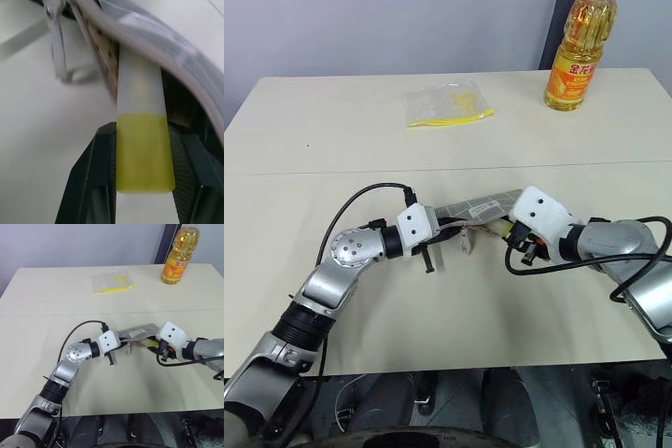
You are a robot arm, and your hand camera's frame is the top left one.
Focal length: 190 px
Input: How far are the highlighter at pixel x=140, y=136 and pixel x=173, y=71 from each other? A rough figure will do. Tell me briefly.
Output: Somewhere around 0.04 m.
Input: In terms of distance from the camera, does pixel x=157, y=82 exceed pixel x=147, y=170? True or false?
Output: True
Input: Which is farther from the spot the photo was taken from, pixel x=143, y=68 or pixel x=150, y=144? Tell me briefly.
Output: The more distant is pixel x=143, y=68.
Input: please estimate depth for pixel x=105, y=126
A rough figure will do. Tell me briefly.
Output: Roughly 0.09 m.
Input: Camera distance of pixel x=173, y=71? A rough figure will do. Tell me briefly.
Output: 0.09 m.
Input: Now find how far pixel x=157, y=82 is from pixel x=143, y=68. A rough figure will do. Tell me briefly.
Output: It comes to 0.01 m.
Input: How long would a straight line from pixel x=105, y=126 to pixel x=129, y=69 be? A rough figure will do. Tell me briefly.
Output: About 0.04 m.
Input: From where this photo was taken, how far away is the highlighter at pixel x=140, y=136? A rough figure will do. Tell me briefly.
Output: The highlighter at pixel x=140, y=136 sits about 0.08 m away.
